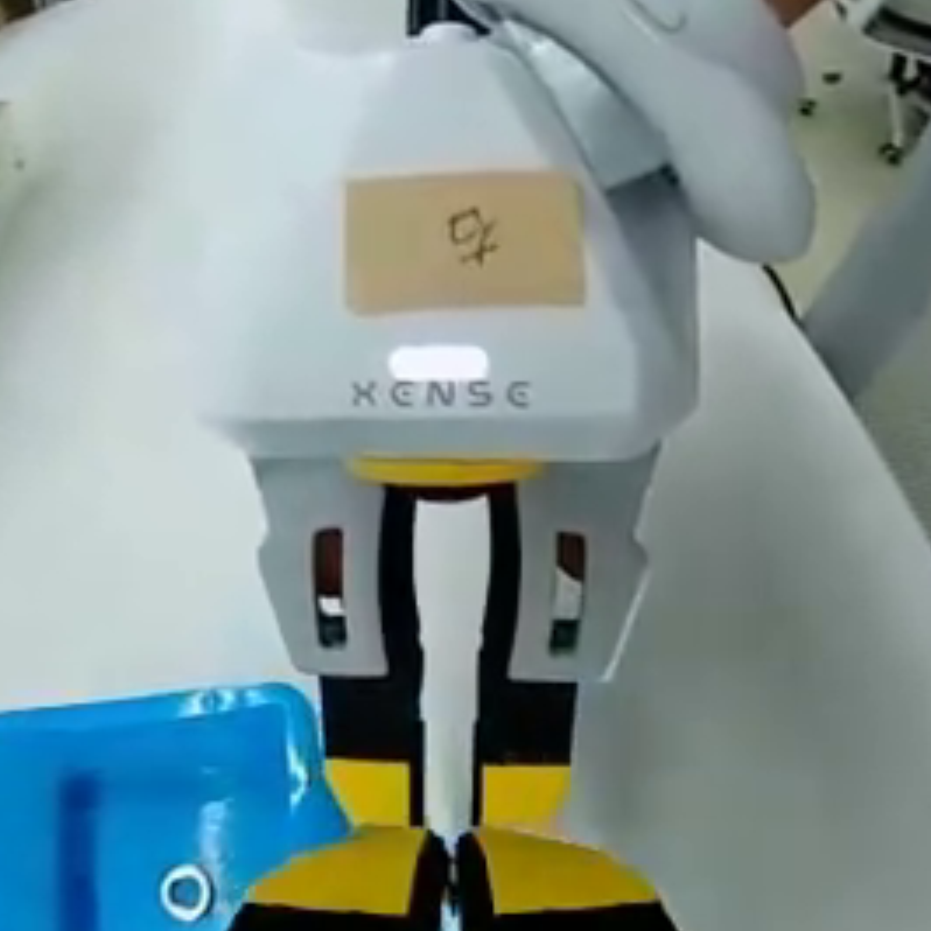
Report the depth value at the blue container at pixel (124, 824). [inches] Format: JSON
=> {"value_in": 8.8}
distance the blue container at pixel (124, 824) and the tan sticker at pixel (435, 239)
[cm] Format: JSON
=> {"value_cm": 23.5}
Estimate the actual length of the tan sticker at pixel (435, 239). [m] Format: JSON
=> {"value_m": 0.025}
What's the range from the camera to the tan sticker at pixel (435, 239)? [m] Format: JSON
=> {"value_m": 0.075}
